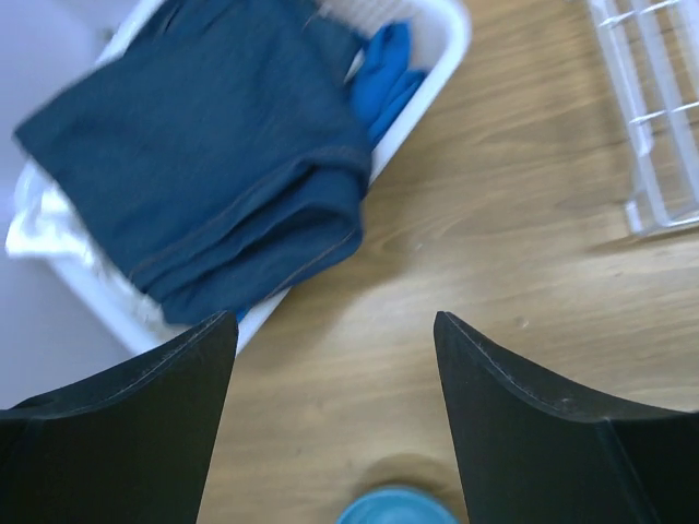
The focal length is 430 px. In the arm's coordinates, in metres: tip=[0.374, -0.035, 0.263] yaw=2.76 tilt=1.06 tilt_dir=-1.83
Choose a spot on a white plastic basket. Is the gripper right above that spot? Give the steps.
White plastic basket: pixel (440, 22)
Spot straight below the gripper: (406, 333)
Offset right in the image ≈ 0.043 m
Offset up in the image ≈ 0.220 m
Image right, in the arm's axes = (cos(yaw), sin(yaw)) = (cos(2.76), sin(2.76)) = (-0.928, 0.372)
Image up, in the arm's axes = (-sin(yaw), cos(yaw)) = (-0.372, -0.928)
Move = offset right · image right + offset up · image up = 0.043 · (-0.928, 0.372) + 0.220 · (-0.372, -0.928) = (-0.122, -0.188) m
New position = tip + move = (0.374, -0.035) + (-0.122, -0.188) = (0.252, -0.223) m
Distance to move = √((-0.122)² + (-0.188)²) = 0.224 m
Lined up (within 0.02 m)? 0.224 ≥ 0.02, so no
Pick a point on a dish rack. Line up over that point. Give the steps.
Dish rack: pixel (649, 40)
Spot straight below the gripper: (406, 333)
Offset right in the image ≈ 0.220 m
Offset up in the image ≈ 0.248 m
Image right, in the arm's axes = (cos(yaw), sin(yaw)) = (cos(2.76), sin(2.76)) = (-0.928, 0.372)
Image up, in the arm's axes = (-sin(yaw), cos(yaw)) = (-0.372, -0.928)
Move = offset right · image right + offset up · image up = 0.220 · (-0.928, 0.372) + 0.248 · (-0.372, -0.928) = (-0.296, -0.148) m
New position = tip + move = (0.374, -0.035) + (-0.296, -0.148) = (0.078, -0.183) m
Distance to move = √((-0.296)² + (-0.148)²) = 0.331 m
Already lined up (within 0.02 m)? 0.331 ≥ 0.02, so no
